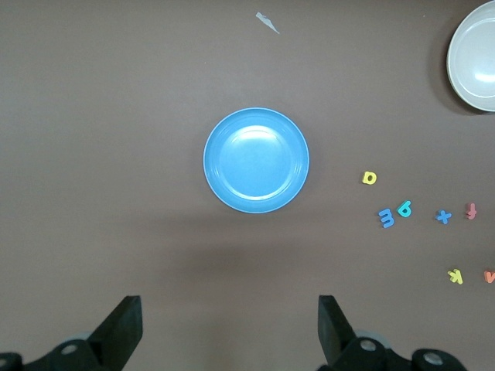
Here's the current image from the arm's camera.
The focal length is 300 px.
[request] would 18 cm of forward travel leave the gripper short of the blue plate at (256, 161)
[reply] yes
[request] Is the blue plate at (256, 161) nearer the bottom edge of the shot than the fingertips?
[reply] No.
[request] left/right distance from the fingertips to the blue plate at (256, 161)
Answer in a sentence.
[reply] The lateral move that lines the hand up with the blue plate at (256, 161) is 0.9 in to the right.
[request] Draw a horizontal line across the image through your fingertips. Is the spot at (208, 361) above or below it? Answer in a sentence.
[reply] The spot at (208, 361) appears below the fingertips in the image.
